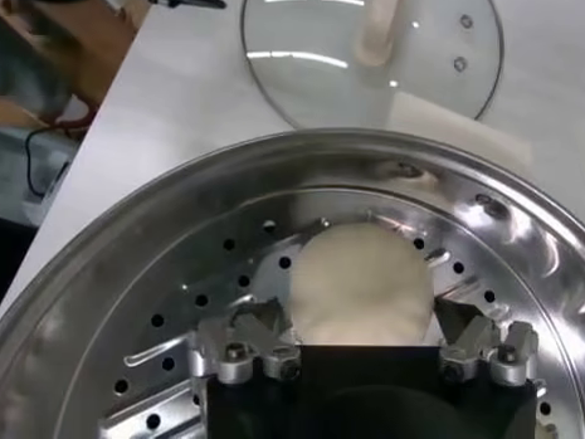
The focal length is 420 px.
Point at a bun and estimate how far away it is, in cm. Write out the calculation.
Pixel: (357, 284)
Edges: (289, 284), (432, 284)
Size in pixels = 432 - 289 = 143 px
Physical size ≈ 7.3 cm
Distance = focal length × physical size / size in pixels = 420 × 7.3 / 143 = 21.4 cm
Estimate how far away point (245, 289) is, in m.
0.233
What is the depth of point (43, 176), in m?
0.902
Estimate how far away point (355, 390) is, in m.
0.138
